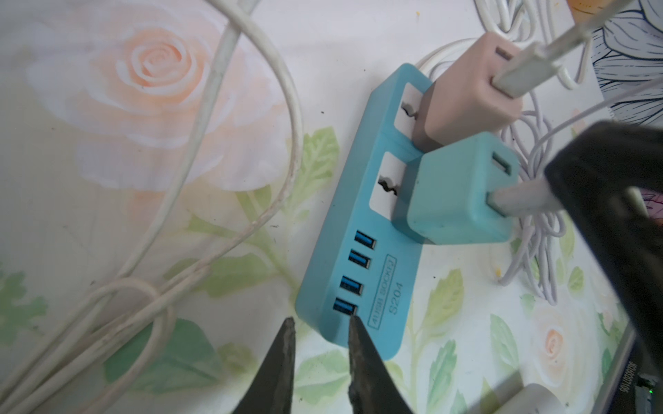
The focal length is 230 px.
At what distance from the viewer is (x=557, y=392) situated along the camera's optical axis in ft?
0.69

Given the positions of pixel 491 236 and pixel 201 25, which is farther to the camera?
pixel 201 25

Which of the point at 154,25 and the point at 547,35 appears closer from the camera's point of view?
the point at 154,25

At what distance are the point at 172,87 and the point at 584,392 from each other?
0.42 m

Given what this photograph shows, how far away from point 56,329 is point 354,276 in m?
0.12

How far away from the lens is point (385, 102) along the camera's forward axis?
0.461 feet

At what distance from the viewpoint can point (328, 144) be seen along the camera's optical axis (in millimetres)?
152

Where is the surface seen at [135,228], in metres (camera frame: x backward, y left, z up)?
(-0.105, 0.085, -0.012)

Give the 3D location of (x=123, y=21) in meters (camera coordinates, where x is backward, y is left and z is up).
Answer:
(-0.115, 0.100, 0.083)

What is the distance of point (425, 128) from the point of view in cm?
12.6

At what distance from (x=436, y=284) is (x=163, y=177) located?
0.18 metres

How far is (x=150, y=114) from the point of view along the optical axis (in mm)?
114

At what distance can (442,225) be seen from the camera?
9.5 centimetres

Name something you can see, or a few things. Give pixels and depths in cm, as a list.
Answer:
- plug (516, 198): 8.3 cm
- strip (354, 222): 11.6 cm
- teal adapter (456, 200): 8.9 cm
- pink adapter (467, 103): 10.3 cm

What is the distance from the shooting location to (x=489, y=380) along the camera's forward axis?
179 millimetres

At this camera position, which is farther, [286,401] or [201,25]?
[201,25]

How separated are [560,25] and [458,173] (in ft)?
1.44

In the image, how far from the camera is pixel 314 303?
4.33 inches
